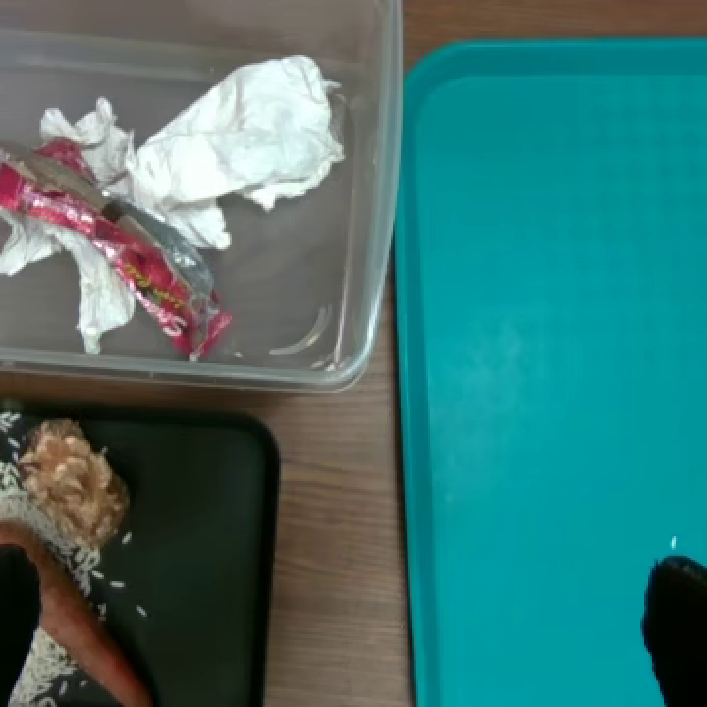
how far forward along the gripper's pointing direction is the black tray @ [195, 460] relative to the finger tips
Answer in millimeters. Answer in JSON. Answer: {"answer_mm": 214}
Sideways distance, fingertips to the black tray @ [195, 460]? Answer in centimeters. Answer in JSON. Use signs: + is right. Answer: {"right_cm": -8.0}
